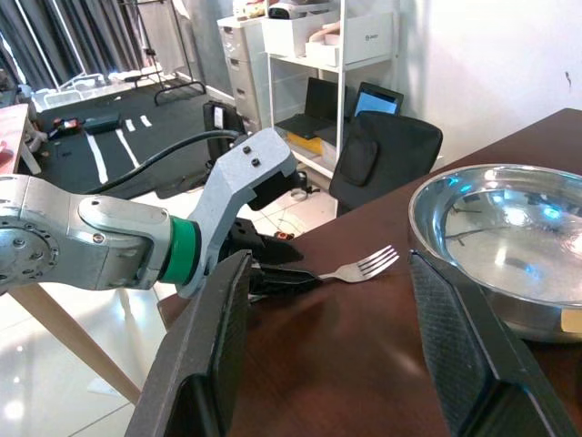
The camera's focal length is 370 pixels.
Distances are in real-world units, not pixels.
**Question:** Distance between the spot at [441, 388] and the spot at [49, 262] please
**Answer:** I get 8.5 inches.

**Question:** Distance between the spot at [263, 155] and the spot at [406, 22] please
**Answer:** I get 43.4 inches.

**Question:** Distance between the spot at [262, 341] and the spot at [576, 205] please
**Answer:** I get 10.2 inches.

